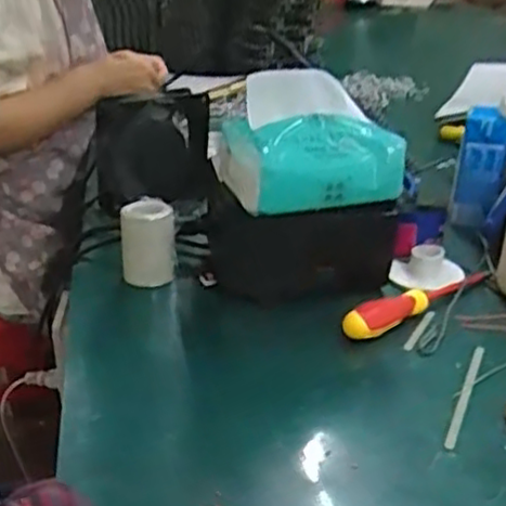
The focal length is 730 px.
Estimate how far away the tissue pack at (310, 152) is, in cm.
55.6
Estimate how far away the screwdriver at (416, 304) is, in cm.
59.2
